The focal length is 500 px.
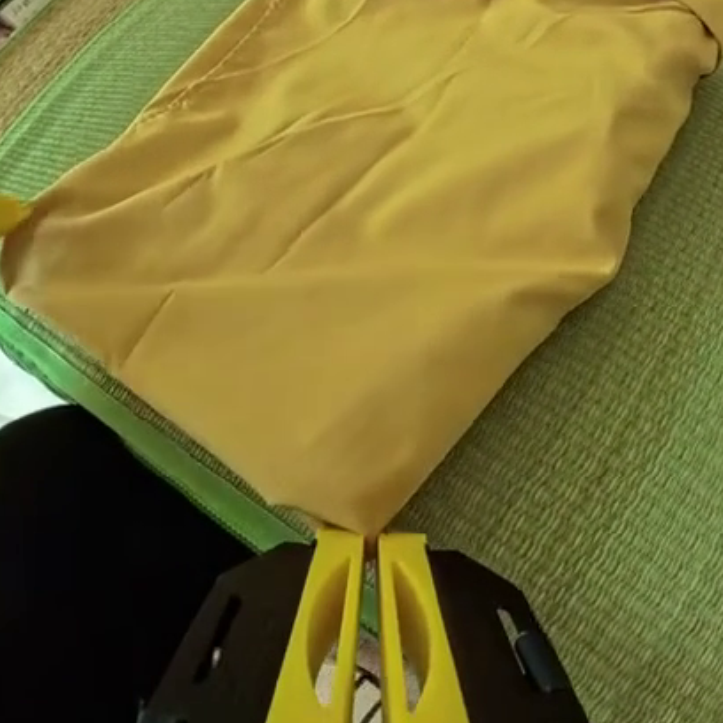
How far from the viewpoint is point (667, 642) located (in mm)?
139

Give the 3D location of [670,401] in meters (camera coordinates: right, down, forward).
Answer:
(0.117, 0.007, 0.172)

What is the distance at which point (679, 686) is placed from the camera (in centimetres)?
13.2

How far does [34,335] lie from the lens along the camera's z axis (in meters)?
0.254

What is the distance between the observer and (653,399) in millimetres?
174

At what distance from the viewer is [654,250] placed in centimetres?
19.8

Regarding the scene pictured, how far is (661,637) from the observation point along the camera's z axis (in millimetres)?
140

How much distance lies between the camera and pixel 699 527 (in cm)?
15.2

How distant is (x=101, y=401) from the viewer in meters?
0.225

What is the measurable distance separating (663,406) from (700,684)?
0.351 ft

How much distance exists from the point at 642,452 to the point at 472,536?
2.83 inches

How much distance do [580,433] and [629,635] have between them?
7.7 cm

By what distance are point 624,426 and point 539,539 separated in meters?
0.054

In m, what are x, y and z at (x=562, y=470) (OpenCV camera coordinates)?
(0.073, 0.036, 0.170)

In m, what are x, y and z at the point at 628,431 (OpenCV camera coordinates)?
(0.099, 0.020, 0.171)

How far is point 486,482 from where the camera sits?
0.571 ft
